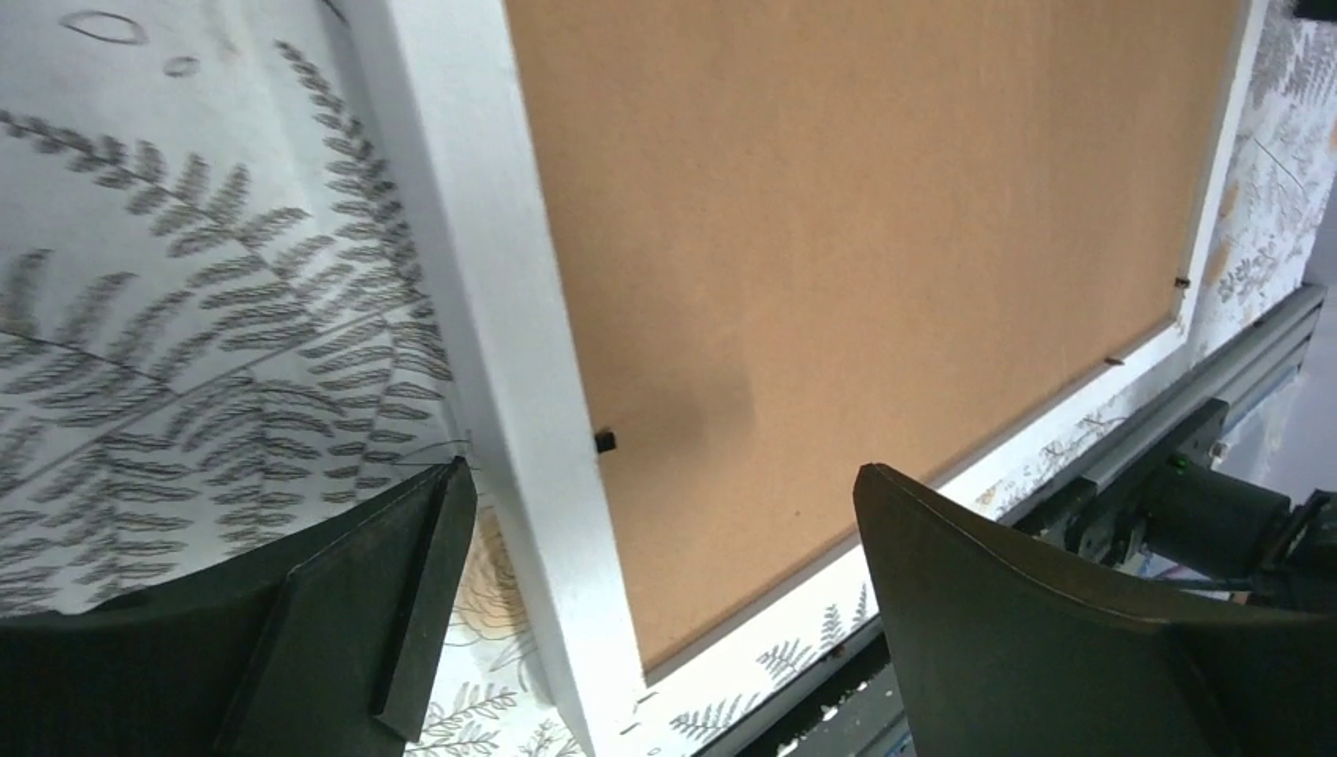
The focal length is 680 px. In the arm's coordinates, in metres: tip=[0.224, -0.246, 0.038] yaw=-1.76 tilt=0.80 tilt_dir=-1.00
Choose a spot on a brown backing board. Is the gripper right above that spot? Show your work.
Brown backing board: at (871, 185)
Where the gripper would land: (604, 434)
Offset right in the picture: about 0.092 m
Offset up in the picture: about 0.055 m
Picture right, in the arm's axes = (cos(yaw), sin(yaw)) = (cos(-1.76), sin(-1.76)) = (-0.188, -0.982)
Picture up, in the arm's axes = (-sin(yaw), cos(yaw)) = (0.982, -0.188)
Move = offset right * picture right + offset up * picture up = 0.092 * (-0.188, -0.982) + 0.055 * (0.982, -0.188) = (0.037, -0.101) m
New position = tip + move = (0.224, -0.246) + (0.037, -0.101) = (0.261, -0.347) m
Length of the move = sqrt(0.037^2 + (-0.101)^2) = 0.108 m
Lined up (within 0.02 m)? 0.108 >= 0.02, so no
